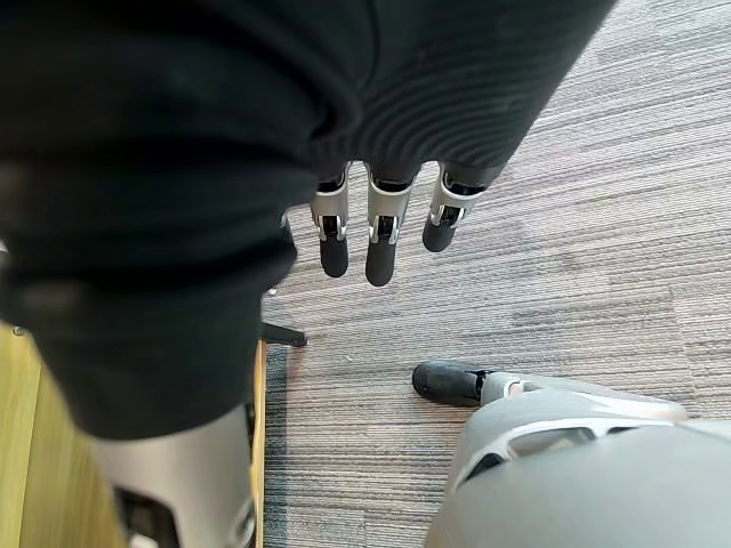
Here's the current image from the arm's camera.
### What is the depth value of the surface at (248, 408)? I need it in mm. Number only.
62

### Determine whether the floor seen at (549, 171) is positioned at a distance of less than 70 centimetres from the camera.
Yes.

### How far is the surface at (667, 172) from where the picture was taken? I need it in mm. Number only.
496

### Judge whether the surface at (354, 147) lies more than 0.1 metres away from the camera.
No.

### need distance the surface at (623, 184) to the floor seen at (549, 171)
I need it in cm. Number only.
10.1

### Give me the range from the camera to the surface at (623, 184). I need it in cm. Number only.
51.4

